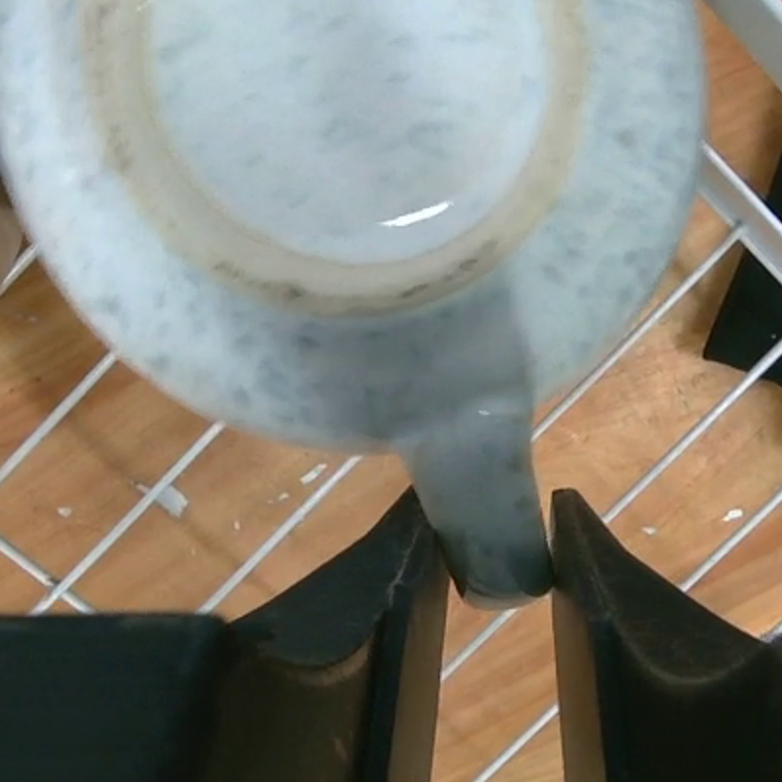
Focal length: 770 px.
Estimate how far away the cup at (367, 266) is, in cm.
9.2
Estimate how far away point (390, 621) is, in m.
0.082
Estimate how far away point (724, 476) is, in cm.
23.0
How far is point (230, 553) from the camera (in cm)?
22.1
